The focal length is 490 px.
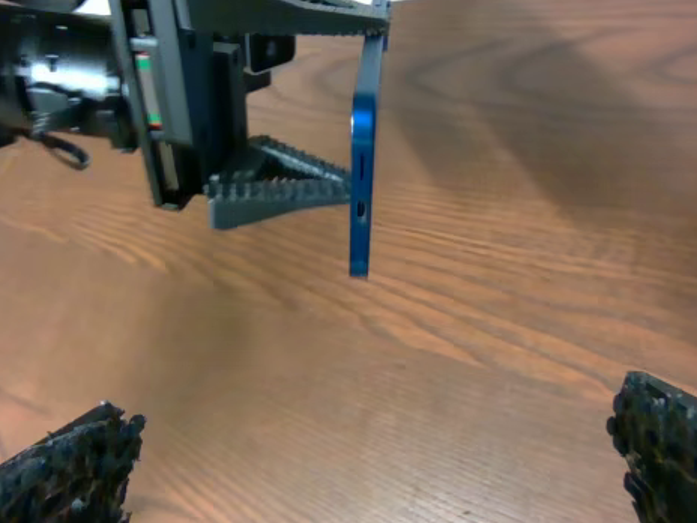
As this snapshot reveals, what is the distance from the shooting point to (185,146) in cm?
21.0

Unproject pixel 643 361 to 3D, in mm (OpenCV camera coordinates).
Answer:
(177, 60, 289)

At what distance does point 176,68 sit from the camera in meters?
0.188

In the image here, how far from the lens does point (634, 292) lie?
1.001ft

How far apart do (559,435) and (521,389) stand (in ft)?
0.111

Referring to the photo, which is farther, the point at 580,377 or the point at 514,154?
the point at 514,154

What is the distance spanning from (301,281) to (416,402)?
0.492 feet

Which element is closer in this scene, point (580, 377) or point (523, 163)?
point (580, 377)

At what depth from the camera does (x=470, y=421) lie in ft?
1.055

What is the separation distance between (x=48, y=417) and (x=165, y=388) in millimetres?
170

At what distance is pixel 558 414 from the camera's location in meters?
0.299

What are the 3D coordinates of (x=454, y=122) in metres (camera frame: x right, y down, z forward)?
(0.092, -0.121, 0.421)

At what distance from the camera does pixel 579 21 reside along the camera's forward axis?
40.2 centimetres

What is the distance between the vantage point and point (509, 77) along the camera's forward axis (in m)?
0.412

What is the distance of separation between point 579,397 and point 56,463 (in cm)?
29.4

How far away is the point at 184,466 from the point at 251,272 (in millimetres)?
177

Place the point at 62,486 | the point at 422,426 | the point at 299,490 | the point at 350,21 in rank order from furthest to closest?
the point at 299,490 > the point at 422,426 > the point at 350,21 > the point at 62,486

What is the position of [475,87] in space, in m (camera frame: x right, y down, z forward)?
(0.112, -0.153, 0.425)

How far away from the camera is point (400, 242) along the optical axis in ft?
1.313

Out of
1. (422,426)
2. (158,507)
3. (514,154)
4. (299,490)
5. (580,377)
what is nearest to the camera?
(580,377)

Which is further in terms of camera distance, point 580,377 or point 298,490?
point 298,490

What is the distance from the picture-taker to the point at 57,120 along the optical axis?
0.219 meters
